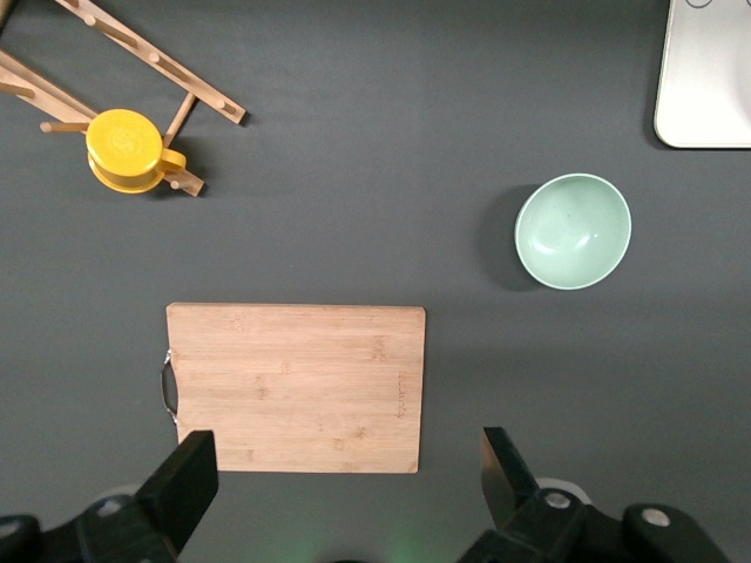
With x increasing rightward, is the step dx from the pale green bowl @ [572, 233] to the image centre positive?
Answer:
no
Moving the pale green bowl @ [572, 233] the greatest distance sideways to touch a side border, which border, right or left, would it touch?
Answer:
left
